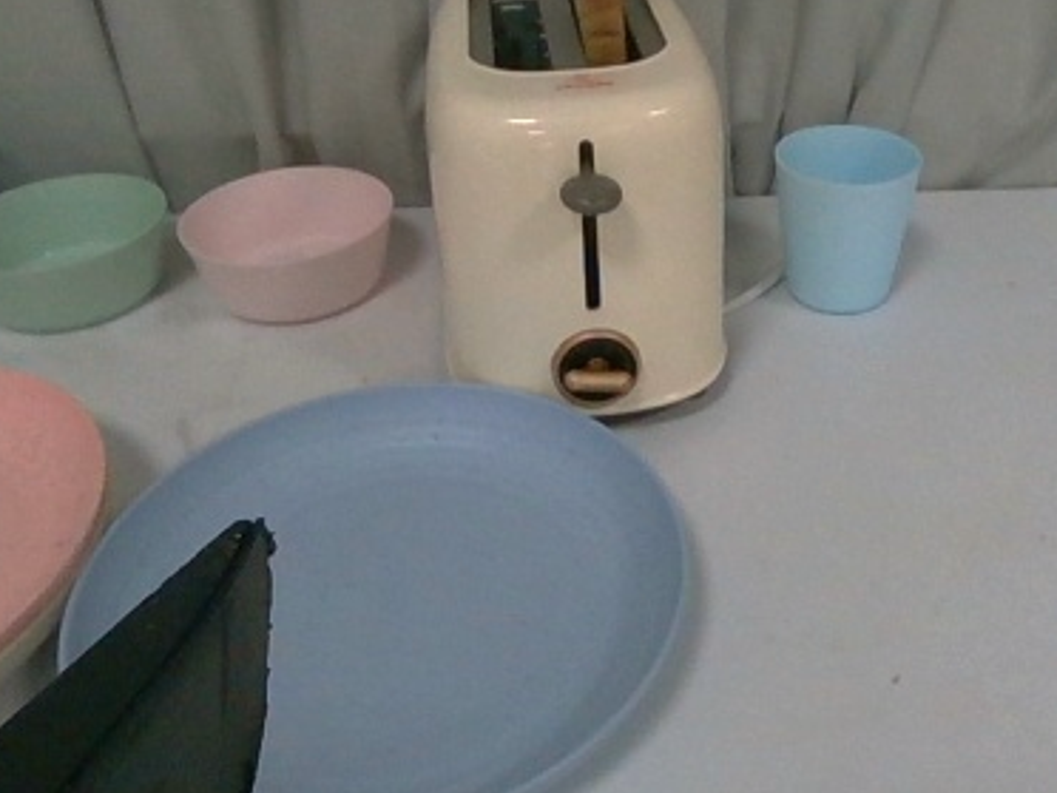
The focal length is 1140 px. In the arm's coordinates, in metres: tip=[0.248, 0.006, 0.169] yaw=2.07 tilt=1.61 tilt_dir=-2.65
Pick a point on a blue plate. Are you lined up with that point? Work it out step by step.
Blue plate: at (399, 603)
Going straight down, the gripper lands: below the image
Gap right in the image ≈ -0.091 m
Gap up in the image ≈ 0.250 m
Image right, in the arm's axes = (cos(yaw), sin(yaw)) = (cos(2.07), sin(2.07)) = (-0.479, 0.878)
Image up, in the arm's axes = (-sin(yaw), cos(yaw)) = (-0.878, -0.479)
Move = gap right * image right + gap up * image up = -0.091 * (-0.479, 0.878) + 0.250 * (-0.878, -0.479) = (-0.176, -0.200) m
Goal = tip + move = (0.248, 0.006) + (-0.176, -0.200) = (0.072, -0.194) m
Length of the move = sqrt((-0.176)^2 + (-0.200)^2) = 0.266 m
Lined up (within 0.02 m)? 0.266 >= 0.02, so no
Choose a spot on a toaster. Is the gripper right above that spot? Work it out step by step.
Toaster: at (581, 217)
Going straight down, the gripper lands: below the image
Gap right in the image ≈ -0.017 m
Gap up in the image ≈ 0.355 m
Image right, in the arm's axes = (cos(yaw), sin(yaw)) = (cos(2.07), sin(2.07)) = (-0.479, 0.878)
Image up, in the arm's axes = (-sin(yaw), cos(yaw)) = (-0.878, -0.479)
Move = gap right * image right + gap up * image up = -0.017 * (-0.479, 0.878) + 0.355 * (-0.878, -0.479) = (-0.304, -0.185) m
Goal = tip + move = (0.248, 0.006) + (-0.304, -0.185) = (-0.056, -0.179) m
Length of the move = sqrt((-0.304)^2 + (-0.185)^2) = 0.356 m
Lined up (within 0.02 m)? 0.356 >= 0.02, so no
